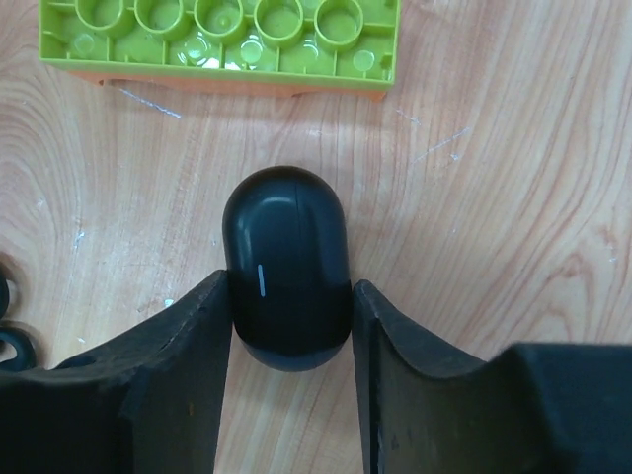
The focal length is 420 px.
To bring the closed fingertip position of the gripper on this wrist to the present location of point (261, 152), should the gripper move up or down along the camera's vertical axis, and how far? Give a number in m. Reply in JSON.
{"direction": "up", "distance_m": 0.047}

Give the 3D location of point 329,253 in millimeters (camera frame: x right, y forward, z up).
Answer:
(4, 131, -5)

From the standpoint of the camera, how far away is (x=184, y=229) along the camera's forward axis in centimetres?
15.1

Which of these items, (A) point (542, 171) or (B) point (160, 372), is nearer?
(B) point (160, 372)

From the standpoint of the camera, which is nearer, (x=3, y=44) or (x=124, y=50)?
(x=124, y=50)

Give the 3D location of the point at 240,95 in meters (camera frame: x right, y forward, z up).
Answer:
(-0.026, 0.145, 0.049)

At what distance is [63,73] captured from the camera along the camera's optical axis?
0.14 meters

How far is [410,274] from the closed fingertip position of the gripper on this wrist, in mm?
42

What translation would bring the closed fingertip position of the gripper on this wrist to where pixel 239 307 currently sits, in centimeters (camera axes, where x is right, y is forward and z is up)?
(-1.6, -1.4, -0.5)

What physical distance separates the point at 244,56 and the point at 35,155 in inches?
3.49

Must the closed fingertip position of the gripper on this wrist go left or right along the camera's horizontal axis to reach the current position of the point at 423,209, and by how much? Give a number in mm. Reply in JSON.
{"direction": "right", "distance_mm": 46}

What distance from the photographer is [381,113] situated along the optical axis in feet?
0.48

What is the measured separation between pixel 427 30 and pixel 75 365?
13.9 cm

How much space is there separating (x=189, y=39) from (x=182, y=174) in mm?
47

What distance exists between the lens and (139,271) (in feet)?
0.50

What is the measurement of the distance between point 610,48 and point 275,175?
0.12 metres

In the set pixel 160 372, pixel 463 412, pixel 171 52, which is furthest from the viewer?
pixel 171 52

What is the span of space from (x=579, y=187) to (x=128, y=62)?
0.15 metres

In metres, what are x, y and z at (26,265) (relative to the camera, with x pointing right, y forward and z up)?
(-0.107, 0.154, -0.010)

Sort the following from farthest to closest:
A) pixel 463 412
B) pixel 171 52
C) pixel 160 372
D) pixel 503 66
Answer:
pixel 503 66 > pixel 171 52 > pixel 160 372 > pixel 463 412

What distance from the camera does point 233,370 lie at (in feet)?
0.52

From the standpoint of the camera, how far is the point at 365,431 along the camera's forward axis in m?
0.10

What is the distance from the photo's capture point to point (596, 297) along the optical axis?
152 mm

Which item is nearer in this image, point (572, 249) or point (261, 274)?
point (261, 274)

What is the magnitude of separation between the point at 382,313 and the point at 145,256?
0.301ft

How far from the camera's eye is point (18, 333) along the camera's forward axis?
0.502 ft

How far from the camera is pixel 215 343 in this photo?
11.3 cm
